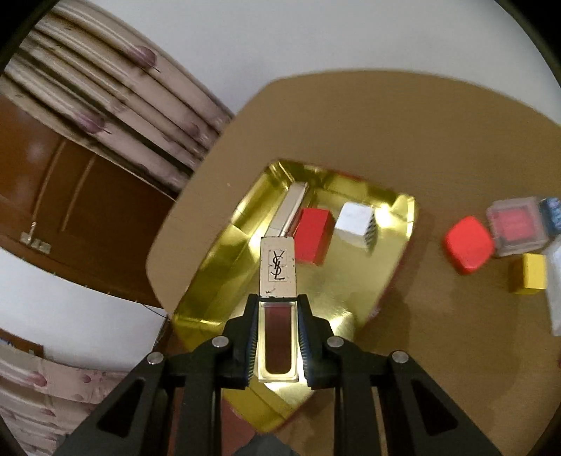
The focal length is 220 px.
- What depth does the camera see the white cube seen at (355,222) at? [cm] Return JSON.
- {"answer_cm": 19.0}
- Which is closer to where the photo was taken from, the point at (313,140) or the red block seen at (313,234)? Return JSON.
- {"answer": "red block seen at (313,234)"}
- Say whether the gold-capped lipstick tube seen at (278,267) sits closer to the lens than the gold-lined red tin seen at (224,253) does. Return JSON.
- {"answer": true}
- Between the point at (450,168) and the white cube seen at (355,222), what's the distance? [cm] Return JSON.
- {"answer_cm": 14.5}
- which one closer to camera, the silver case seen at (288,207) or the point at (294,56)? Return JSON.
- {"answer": "silver case seen at (288,207)"}
